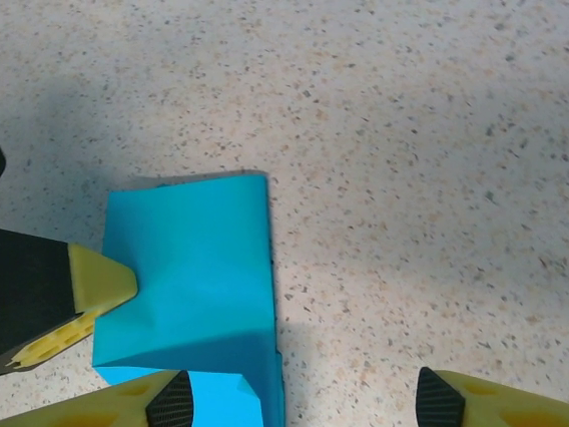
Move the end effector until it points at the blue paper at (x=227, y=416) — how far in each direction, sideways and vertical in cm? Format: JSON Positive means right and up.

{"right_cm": -3.4, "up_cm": -7.5}

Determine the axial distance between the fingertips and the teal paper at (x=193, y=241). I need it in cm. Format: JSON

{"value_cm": 12.8}

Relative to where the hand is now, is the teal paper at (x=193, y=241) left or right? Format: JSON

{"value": "left"}

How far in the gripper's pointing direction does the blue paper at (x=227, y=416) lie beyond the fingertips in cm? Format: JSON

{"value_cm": 5.5}

